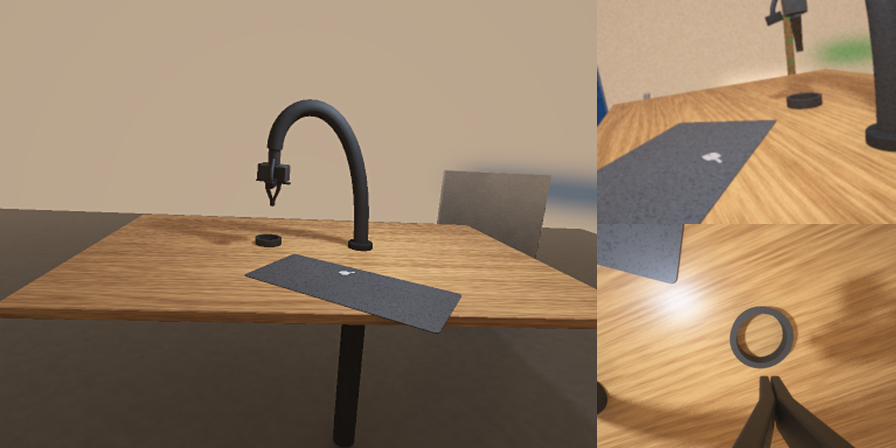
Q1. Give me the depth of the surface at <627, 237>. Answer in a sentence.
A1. The camera's distance to the surface at <627, 237> comes out to 18.1cm.

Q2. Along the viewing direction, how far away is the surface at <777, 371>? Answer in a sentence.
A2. The estimated depth of the surface at <777, 371> from the camera is 24.2cm.

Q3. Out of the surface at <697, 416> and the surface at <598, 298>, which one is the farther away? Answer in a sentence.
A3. Of the surface at <697, 416> and the surface at <598, 298>, the one with the larger depth is the surface at <697, 416>.

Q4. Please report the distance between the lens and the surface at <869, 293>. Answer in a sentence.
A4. The image puts the surface at <869, 293> at a depth of 21.2cm.

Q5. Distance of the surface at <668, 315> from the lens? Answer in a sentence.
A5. The z-distance from the camera to the surface at <668, 315> is 21.2cm.

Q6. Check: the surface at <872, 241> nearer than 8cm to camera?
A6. no

